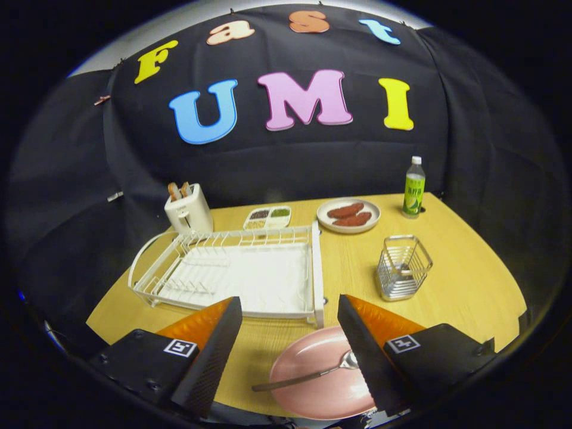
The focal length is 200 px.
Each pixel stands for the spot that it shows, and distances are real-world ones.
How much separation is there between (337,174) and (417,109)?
549 mm

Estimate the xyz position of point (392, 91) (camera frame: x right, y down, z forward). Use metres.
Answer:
(0.447, -0.611, 0.570)

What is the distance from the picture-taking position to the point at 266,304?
1.113 ft

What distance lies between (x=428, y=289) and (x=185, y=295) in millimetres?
535

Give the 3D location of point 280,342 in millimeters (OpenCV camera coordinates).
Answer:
(-11, 245, 258)

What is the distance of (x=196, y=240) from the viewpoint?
57.9 centimetres

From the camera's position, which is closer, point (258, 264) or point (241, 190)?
point (258, 264)

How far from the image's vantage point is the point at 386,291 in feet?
0.978

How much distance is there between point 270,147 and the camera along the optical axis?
0.717 m

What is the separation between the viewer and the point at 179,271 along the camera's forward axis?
17.82 inches

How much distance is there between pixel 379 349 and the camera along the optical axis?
0.063 meters

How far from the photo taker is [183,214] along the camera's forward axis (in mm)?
527

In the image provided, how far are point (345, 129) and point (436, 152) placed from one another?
0.507m

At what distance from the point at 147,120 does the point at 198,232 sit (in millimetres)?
691

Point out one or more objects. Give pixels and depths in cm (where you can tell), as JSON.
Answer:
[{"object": "wooden worktop", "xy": [465, 286]}, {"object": "toaster", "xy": [189, 210], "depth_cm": 53.8}, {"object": "small divided tray", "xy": [267, 217], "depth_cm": 65.9}, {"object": "white dish rack", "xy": [238, 271], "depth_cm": 43.8}, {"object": "green bottle", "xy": [413, 187], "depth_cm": 48.6}, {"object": "pink plate", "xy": [322, 387]}]

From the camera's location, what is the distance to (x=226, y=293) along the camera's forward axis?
376 millimetres

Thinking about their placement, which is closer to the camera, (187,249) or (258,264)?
(258,264)

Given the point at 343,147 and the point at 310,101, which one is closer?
the point at 310,101
